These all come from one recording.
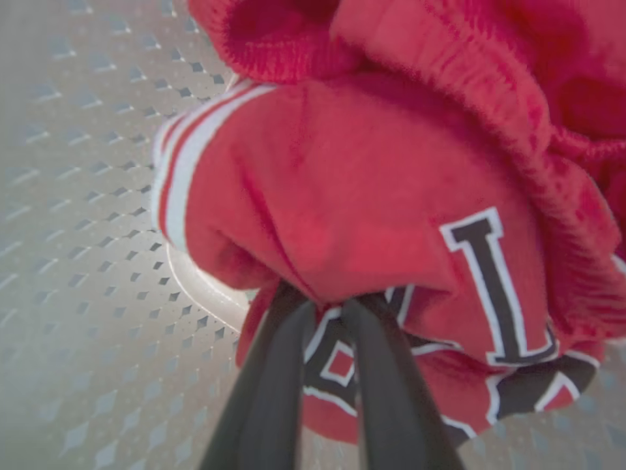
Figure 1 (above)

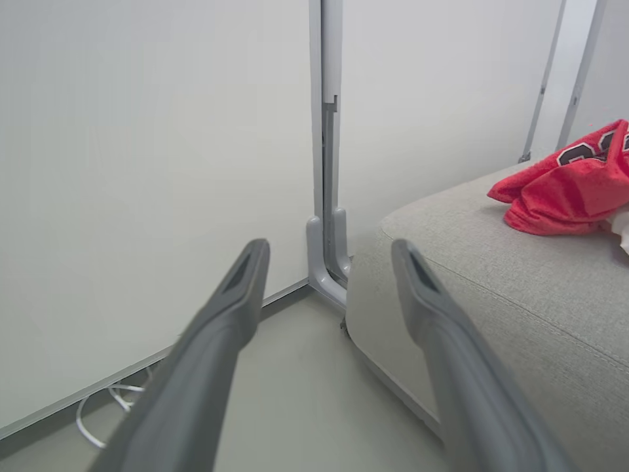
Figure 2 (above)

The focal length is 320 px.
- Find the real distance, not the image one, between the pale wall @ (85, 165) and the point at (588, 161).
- 640 millimetres.
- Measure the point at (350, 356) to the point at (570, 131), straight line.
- 1195 millimetres.
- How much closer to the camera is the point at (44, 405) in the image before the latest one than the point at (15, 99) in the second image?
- 269 millimetres.
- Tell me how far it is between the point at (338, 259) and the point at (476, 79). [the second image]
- 690 millimetres.
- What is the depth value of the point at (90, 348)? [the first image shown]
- 142 millimetres.
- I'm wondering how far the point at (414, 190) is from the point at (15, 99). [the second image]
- 864 millimetres.
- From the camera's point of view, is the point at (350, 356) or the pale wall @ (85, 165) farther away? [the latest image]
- The point at (350, 356).
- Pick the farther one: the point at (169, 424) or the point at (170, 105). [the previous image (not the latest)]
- The point at (170, 105).
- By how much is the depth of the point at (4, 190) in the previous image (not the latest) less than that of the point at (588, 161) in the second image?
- 217 millimetres.
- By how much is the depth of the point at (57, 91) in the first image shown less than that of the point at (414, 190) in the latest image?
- 832 millimetres.
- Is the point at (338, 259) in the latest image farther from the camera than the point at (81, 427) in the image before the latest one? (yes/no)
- Yes.
